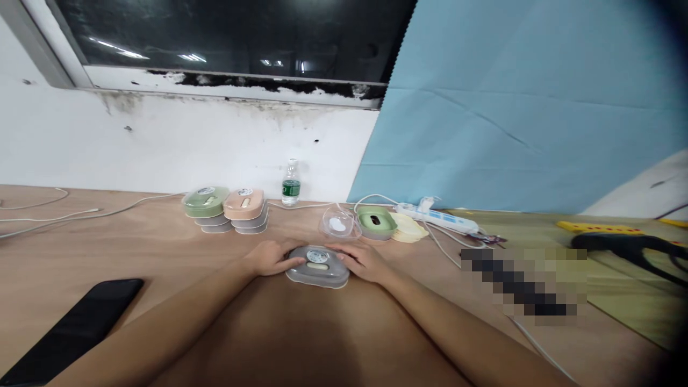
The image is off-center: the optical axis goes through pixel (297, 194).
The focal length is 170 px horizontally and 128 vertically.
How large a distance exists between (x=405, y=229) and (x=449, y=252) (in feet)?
0.43

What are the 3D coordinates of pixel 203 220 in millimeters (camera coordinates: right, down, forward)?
(-244, 89, 442)

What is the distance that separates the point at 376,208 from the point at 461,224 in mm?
297

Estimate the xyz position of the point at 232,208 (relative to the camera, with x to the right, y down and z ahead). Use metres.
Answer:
(-0.154, 0.046, 0.409)

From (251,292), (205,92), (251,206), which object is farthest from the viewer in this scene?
(205,92)

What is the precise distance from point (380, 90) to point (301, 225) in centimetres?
55.3

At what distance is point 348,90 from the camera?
471 mm

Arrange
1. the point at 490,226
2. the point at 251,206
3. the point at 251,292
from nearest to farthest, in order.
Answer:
1. the point at 251,292
2. the point at 251,206
3. the point at 490,226

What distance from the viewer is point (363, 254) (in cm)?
34.5

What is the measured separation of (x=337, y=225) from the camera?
51.2cm

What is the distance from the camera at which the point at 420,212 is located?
594 mm

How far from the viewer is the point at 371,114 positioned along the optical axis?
18.78 inches

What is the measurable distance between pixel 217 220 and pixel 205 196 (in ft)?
0.31

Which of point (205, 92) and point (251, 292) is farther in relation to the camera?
point (205, 92)

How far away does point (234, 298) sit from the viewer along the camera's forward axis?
1.004 feet

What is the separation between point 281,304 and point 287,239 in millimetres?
150

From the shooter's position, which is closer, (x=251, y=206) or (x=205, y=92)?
(x=251, y=206)

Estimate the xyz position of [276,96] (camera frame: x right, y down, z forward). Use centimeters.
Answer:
(-5.8, -36.9, 48.7)

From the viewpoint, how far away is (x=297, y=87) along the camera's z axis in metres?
0.47

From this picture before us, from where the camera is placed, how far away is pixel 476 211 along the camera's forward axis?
0.69 meters

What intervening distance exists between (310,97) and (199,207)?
1.637 feet

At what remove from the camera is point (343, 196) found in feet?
2.18

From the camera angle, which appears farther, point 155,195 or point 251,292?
point 155,195
